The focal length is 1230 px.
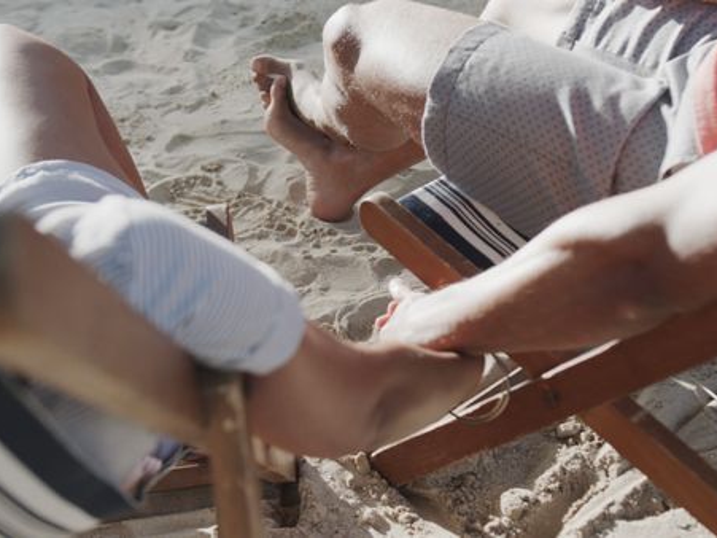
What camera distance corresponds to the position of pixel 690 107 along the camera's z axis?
161cm

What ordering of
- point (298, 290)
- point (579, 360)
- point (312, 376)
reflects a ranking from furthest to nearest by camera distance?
point (298, 290)
point (579, 360)
point (312, 376)

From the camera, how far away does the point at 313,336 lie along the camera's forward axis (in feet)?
4.39

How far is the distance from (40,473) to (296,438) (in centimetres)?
29

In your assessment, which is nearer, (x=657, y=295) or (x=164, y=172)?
(x=657, y=295)

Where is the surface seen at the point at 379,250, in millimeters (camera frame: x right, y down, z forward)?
(44, -39, 2629)

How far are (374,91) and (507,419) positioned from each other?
0.64m

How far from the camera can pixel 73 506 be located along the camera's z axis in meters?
1.24

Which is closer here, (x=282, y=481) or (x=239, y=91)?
(x=282, y=481)

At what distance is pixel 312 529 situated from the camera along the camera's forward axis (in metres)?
1.93

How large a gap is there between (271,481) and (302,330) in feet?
2.39

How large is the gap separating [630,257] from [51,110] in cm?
85

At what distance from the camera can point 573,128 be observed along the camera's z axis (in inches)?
66.9

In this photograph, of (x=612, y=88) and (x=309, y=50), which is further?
(x=309, y=50)

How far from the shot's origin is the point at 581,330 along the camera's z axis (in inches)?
57.5

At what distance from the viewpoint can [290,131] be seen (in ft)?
8.65

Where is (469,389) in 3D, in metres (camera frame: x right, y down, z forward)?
(0.14, 0.15, 1.58)

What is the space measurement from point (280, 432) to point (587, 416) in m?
0.60

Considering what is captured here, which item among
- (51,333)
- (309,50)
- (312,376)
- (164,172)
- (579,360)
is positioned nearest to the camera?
(51,333)

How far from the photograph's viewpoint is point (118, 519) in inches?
74.3

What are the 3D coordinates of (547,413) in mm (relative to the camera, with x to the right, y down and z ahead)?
(260, 198, 1688)

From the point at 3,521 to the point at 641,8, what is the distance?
1.25m

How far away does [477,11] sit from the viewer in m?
3.65
